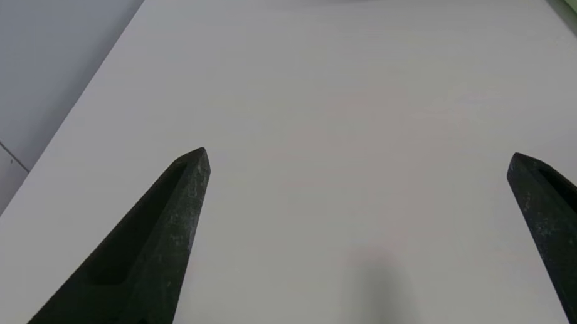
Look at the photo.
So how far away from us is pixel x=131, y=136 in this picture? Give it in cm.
31.5
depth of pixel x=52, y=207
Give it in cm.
27.5
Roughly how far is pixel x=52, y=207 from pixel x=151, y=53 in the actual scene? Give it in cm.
18.5
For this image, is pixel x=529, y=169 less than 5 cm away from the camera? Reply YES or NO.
NO
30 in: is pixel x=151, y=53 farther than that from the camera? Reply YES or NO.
NO
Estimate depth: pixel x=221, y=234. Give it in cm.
23.3
